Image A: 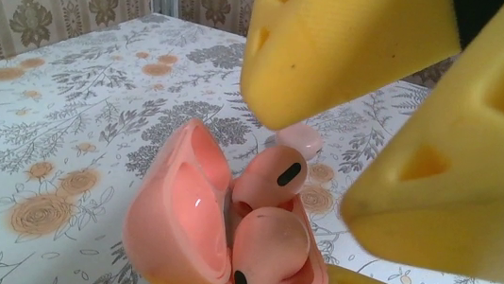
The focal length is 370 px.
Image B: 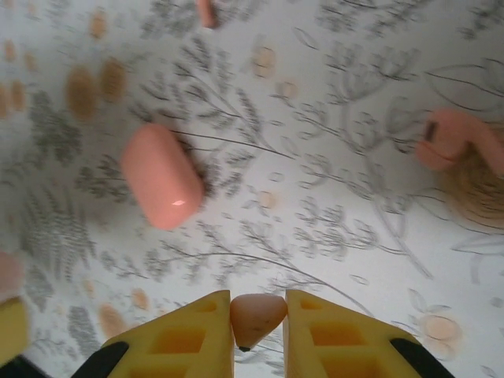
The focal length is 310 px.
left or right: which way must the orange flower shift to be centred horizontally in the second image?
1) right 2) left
1
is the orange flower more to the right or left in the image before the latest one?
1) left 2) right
1
